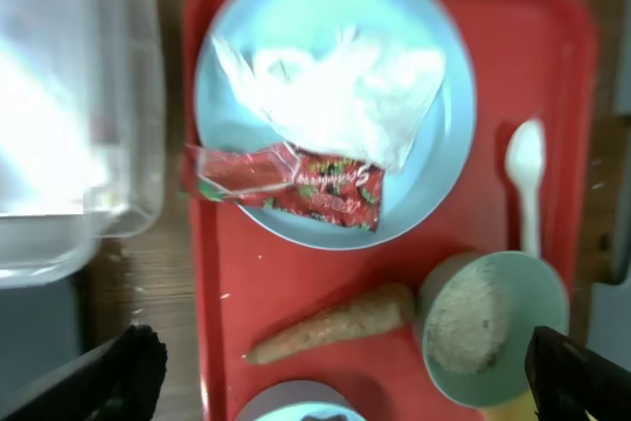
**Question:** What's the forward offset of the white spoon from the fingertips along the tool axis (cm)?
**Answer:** 21.0 cm

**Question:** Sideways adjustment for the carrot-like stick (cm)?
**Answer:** Left 0.7 cm

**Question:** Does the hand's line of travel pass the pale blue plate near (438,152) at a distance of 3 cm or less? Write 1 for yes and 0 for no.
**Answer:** 0

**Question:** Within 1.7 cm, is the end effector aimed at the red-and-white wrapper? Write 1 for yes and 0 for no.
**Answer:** 0

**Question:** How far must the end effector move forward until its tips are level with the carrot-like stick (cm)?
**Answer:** 12.8 cm

